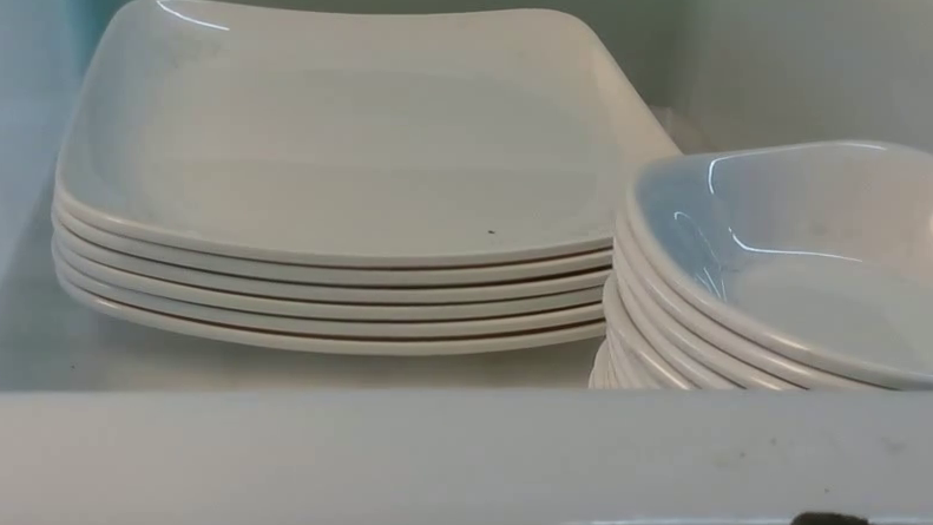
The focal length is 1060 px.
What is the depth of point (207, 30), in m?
0.512
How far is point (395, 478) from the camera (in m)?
0.120
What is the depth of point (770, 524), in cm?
12.1
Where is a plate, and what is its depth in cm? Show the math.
Location: (295, 137)
Endpoints: (70, 126), (674, 146)
Apparent size = sqrt((674 - 70)^2 + (146 - 126)^2) = 604 px
Actual size: about 23.3 cm
Distance from the camera = focal length * actual size / apparent size = 1060 * 23.3 / 604 = 40.9 cm
